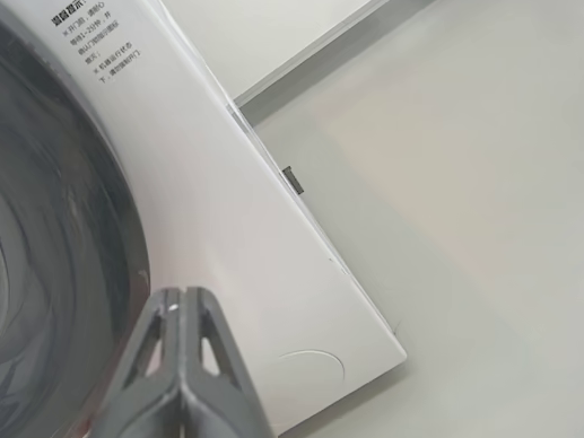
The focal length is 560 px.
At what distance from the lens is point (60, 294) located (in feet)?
1.300

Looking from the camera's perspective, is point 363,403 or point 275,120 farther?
point 275,120

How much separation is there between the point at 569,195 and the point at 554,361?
0.214 meters

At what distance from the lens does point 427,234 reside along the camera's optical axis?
0.749m

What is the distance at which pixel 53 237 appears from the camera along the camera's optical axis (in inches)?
14.81

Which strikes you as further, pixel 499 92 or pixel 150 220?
pixel 499 92

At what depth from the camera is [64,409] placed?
43.0 cm

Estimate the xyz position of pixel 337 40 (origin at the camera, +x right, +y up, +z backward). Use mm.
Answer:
(78, 334, -1122)

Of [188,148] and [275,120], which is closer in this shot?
[188,148]

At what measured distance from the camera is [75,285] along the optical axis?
39.4 centimetres

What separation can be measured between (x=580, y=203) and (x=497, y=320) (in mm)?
166

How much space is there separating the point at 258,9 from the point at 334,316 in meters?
0.660

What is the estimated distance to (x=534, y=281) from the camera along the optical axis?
0.621 m

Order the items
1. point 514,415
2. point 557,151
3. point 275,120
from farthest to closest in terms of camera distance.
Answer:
point 275,120 → point 557,151 → point 514,415

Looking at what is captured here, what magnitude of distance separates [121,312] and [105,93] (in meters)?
0.160

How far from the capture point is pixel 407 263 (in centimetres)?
72.7

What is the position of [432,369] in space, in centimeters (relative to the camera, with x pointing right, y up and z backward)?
(14.7, -16.0, -60.4)

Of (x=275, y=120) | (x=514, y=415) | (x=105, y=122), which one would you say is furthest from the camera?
(x=275, y=120)

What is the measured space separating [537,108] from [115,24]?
62.9 cm

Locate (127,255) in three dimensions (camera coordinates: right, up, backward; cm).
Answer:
(-11.9, -2.5, -39.1)

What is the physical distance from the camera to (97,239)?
14.98 inches

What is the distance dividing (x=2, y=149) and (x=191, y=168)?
129 millimetres

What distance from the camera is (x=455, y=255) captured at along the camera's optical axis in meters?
0.701
